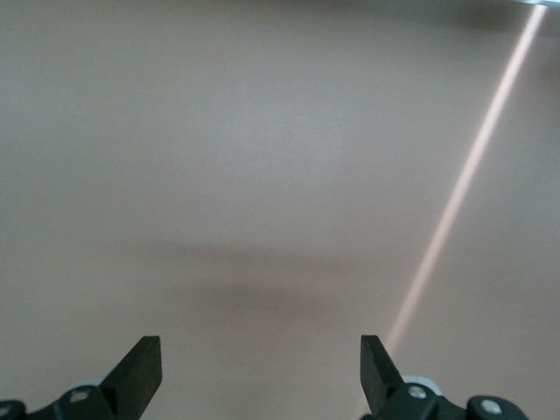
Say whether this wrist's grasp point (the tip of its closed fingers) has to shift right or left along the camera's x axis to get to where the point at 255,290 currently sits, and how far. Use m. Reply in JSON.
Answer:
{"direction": "left", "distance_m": 0.038}

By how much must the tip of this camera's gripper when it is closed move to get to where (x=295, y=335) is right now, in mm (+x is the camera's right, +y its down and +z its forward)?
(33, 156, 443)

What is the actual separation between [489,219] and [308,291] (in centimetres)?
34.6

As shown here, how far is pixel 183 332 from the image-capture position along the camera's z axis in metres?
0.601

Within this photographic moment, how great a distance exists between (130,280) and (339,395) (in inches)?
16.95

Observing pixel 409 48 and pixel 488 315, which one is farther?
pixel 488 315

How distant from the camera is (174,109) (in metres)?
0.562

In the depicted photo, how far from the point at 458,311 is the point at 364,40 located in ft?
1.652

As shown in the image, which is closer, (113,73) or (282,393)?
(113,73)

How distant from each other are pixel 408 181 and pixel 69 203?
58.1cm

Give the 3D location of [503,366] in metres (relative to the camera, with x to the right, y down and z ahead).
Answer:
(0.411, 0.284, 0.625)

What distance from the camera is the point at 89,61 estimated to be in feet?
1.805

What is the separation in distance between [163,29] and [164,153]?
0.659 feet

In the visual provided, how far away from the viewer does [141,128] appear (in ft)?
1.850

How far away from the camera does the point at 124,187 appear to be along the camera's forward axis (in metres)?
0.573

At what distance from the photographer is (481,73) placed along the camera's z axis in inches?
22.49

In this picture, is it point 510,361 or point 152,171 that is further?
point 510,361

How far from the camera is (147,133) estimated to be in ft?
1.853

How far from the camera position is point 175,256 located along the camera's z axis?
0.587 meters

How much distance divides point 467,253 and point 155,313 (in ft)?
1.855

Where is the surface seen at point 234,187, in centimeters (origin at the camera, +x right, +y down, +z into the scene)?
(-8.1, -4.4, 57.9)

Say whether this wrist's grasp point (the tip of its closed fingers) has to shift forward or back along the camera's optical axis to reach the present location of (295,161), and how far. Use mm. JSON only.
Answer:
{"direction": "forward", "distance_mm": 413}

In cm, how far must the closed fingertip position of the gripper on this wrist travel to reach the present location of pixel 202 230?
44.0

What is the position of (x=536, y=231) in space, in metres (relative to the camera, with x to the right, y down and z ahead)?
(0.455, 0.032, 0.602)

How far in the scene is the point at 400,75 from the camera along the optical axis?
1.863 ft
